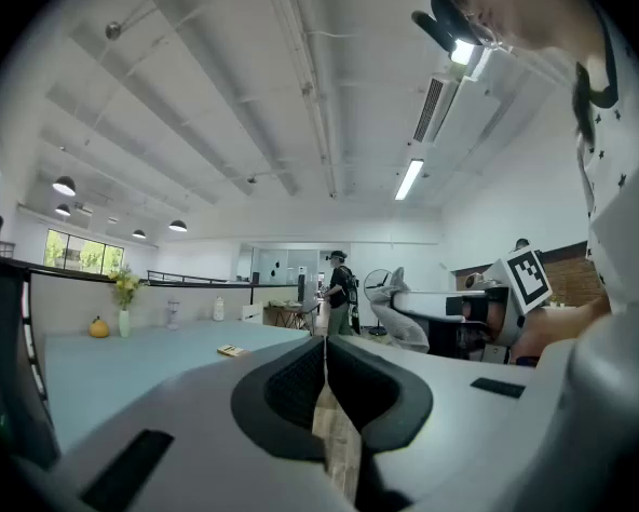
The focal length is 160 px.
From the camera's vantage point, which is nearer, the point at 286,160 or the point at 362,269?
the point at 286,160

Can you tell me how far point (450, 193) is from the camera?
10.407 feet

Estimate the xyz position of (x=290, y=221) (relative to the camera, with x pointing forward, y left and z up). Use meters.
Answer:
(4.478, 0.803, 0.956)

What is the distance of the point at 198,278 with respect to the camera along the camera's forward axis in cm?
442.7

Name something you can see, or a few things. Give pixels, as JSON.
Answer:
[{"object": "tabletop", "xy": [170, 362]}]

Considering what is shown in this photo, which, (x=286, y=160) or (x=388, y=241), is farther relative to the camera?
(x=388, y=241)

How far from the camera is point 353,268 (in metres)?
3.966

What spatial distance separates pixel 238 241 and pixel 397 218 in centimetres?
464.0

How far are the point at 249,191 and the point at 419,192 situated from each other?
4.667 meters

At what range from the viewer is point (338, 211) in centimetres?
426.4

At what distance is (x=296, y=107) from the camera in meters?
1.935

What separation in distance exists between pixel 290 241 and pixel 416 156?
3513 millimetres

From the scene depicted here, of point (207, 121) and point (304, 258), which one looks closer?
point (207, 121)

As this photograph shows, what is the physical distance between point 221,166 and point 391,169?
3890 mm

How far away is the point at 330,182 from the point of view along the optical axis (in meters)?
3.584

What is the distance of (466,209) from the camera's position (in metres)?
2.744

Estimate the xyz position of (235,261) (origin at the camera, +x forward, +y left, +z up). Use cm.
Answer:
(458.7, 251.1, -18.1)

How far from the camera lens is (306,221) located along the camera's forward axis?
4.397 meters
